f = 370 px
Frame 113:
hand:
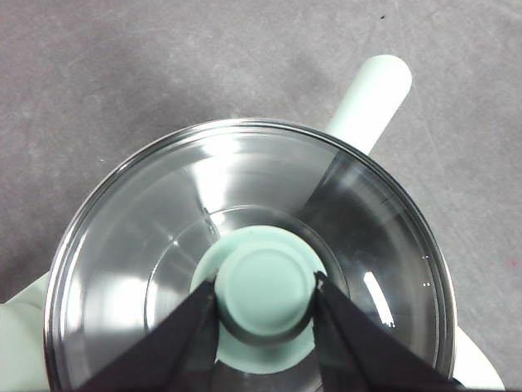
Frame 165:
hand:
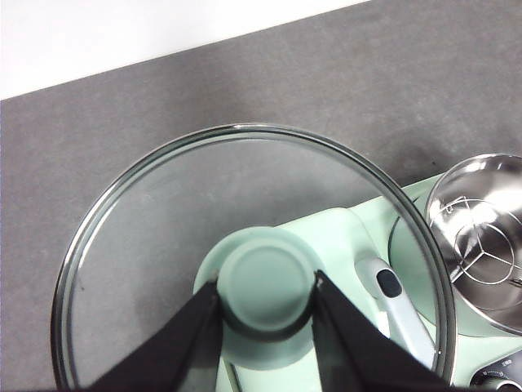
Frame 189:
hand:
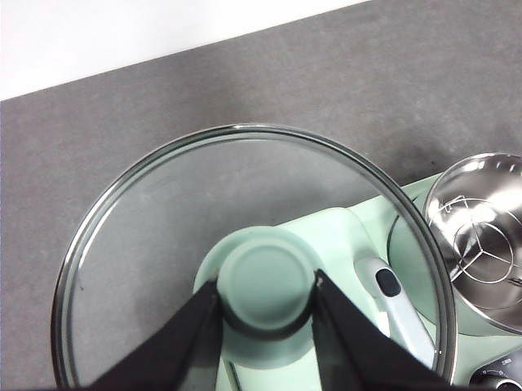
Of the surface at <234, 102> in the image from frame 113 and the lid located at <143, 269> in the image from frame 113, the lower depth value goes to the lid located at <143, 269> in the image from frame 113.
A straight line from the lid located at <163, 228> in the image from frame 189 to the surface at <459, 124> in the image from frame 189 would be 42.0 cm long.
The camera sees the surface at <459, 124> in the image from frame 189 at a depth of 51.3 cm.
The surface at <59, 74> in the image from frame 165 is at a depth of 50.3 cm.
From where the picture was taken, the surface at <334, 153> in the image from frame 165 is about 17.8 cm away.
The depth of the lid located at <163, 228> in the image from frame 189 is 45.1 cm.
